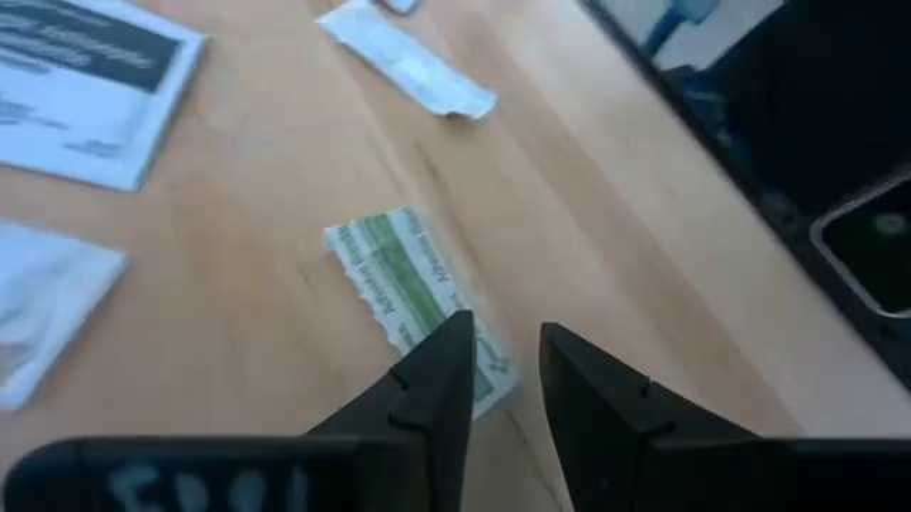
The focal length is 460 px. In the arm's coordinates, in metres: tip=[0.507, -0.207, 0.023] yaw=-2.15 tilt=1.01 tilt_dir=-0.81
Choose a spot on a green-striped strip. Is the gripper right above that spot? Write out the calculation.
Green-striped strip: pixel (414, 290)
Spot straight below the gripper: (495, 347)
Error right in the picture ≈ -0.022 m
Error up in the picture ≈ 0.011 m
Picture right, in the arm's axes = (cos(yaw), sin(yaw)) = (cos(-2.15), sin(-2.15)) = (-0.547, -0.837)
Picture up, in the arm's axes = (-sin(yaw), cos(yaw)) = (0.837, -0.547)
Move = error right × picture right + error up × picture up = -0.022 × (-0.547, -0.837) + 0.011 × (0.837, -0.547) = (0.021, 0.012) m
Target = tip + move = (0.507, -0.207) + (0.021, 0.012) = (0.528, -0.195) m
Length of the move = √(0.021² + 0.012²) = 0.024 m
Lined up (within 0.02 m)? 0.024 ≥ 0.02, so no
